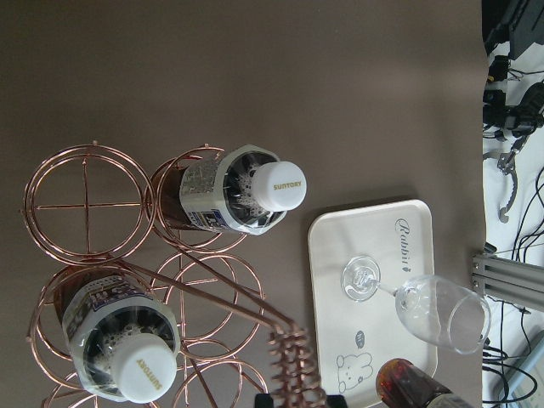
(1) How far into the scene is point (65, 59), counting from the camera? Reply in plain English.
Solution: The camera sees point (65, 59) at a depth of 16.9 inches.
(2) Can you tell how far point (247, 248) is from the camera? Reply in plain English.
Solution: The estimated depth of point (247, 248) from the camera is 20.8 inches.
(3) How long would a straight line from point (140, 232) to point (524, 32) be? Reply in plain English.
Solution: The straight-line distance between point (140, 232) and point (524, 32) is 28.5 inches.
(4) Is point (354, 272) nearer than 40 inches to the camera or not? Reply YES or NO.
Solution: YES
